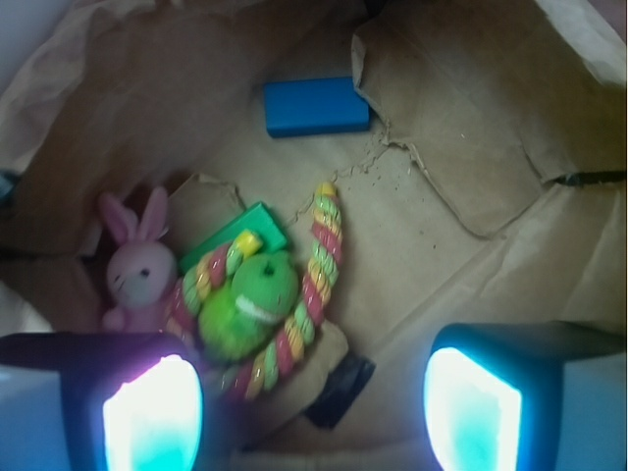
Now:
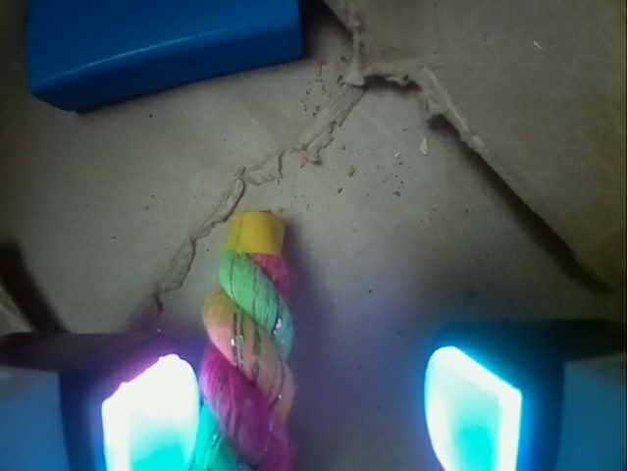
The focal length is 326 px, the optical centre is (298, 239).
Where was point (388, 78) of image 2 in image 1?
[398, 144]
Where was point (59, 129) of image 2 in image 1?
[262, 142]
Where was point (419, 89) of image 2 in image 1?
[409, 150]
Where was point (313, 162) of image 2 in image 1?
[364, 171]
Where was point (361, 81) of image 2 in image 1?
[387, 144]
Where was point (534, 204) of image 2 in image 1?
[444, 197]
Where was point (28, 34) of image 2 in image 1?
[266, 105]
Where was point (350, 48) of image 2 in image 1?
[385, 131]
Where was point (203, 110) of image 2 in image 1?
[324, 145]
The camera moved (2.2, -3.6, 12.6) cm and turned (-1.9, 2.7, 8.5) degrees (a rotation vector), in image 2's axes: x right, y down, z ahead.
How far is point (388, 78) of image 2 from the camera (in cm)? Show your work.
In image 1: (398, 144)
Lens distortion: small
Corrected for the turn = (398, 144) rotated by (1.9, -2.7, -8.5) degrees = (367, 121)
Disparity in y = 121 - 78 = 43 px
Pixels from centre = 121 - 239 = -118 px
Depth = (focal length * move down - pixels from centre * move ahead) / disparity = (326 * (-3.6) - (-118) * 12.6) / 43 = (-1173.6 - (-1486.8)) / 43 = 313.2 / 43 = 7.3 cm
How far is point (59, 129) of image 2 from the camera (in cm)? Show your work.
In image 1: (262, 142)
Lens distortion: too large to triangulate
Estimated depth ≈ 8.2 cm
